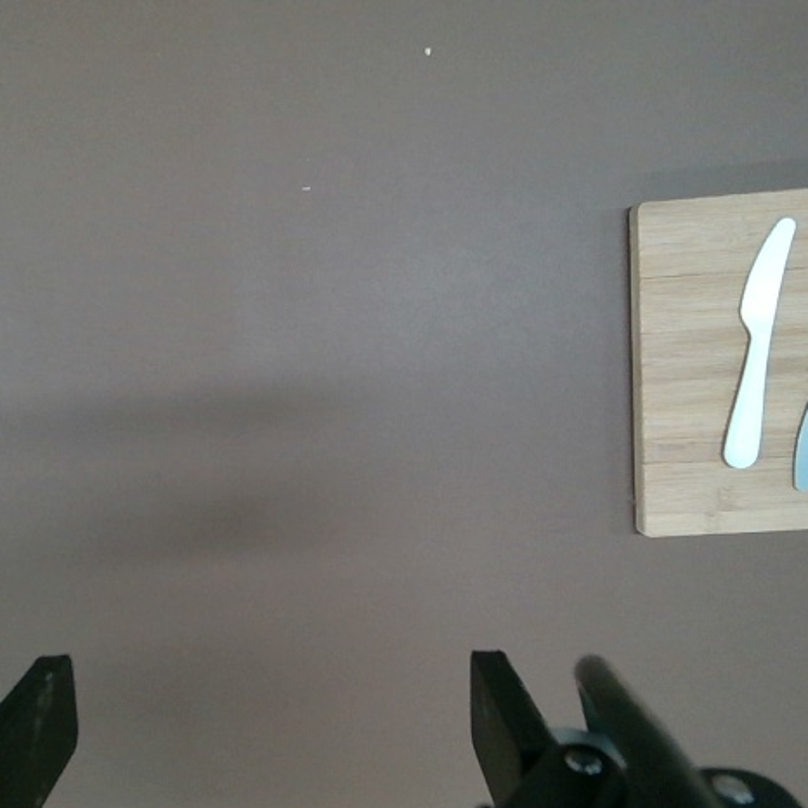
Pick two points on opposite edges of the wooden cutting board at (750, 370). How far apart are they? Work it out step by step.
Real size ≈ 23.5 cm
Edges: (747, 195), (753, 529)
Size in the image = √((753 - 747)² + (529 - 195)²) = 334 px
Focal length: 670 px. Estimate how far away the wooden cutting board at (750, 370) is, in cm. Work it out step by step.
Distance from the camera = focal length · real size / size in the image = 670 · 23.5 / 334 = 47.1 cm
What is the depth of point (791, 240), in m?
0.45
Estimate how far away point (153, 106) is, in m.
0.48
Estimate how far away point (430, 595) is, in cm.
51.2
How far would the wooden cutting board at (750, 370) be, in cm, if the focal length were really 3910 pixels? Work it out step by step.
Distance from the camera = focal length · real size / size in the image = 3910 · 23.5 / 334 = 275.1 cm
